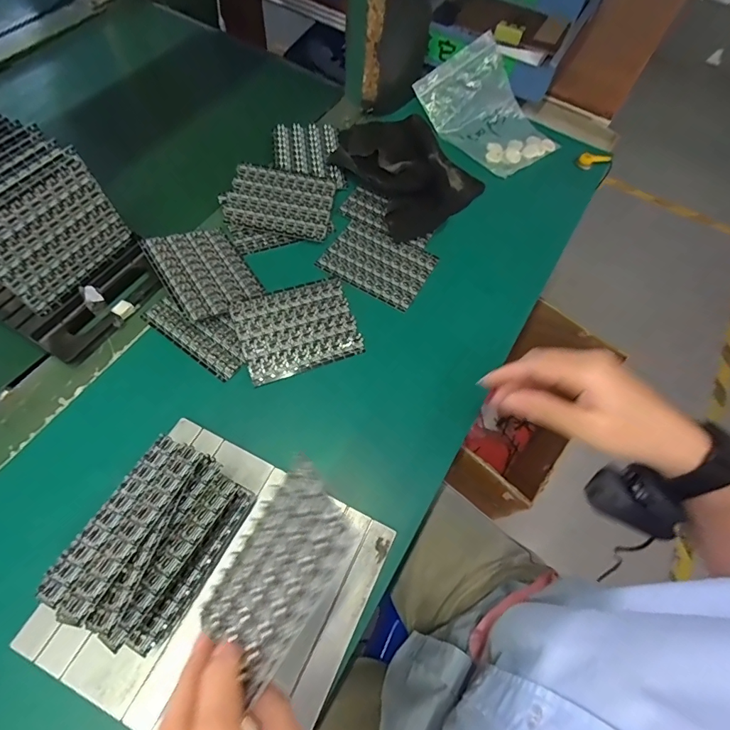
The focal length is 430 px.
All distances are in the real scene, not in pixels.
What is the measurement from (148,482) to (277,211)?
0.312 meters

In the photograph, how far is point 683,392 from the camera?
5.028 feet

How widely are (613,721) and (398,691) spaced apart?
0.277 meters

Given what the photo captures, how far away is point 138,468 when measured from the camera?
0.287 m

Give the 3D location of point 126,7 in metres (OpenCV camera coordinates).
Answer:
(-0.367, -0.550, 0.659)

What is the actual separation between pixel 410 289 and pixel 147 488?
299 millimetres

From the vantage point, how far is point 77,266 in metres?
0.390

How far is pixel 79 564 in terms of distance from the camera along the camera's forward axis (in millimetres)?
251

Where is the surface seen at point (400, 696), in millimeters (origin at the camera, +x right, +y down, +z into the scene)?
(34, 310, 401)

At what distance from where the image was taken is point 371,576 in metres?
0.317

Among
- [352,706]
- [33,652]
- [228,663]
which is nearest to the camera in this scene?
[228,663]

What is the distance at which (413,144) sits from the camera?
519 mm

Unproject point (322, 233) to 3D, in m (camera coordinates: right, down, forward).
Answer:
(-0.046, -0.142, 0.464)

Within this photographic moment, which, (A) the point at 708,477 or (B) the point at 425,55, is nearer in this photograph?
(A) the point at 708,477

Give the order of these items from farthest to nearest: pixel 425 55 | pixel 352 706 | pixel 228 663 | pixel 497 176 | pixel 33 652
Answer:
pixel 425 55, pixel 497 176, pixel 352 706, pixel 33 652, pixel 228 663

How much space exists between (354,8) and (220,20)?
18.36 inches

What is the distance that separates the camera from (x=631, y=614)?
0.265 metres

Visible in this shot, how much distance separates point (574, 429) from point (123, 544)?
0.298 m

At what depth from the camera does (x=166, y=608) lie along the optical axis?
0.280 m

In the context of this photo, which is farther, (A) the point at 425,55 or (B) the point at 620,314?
(B) the point at 620,314

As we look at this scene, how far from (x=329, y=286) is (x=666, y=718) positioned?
0.371 m

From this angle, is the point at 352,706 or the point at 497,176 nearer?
the point at 352,706

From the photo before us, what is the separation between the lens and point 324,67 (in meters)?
1.202
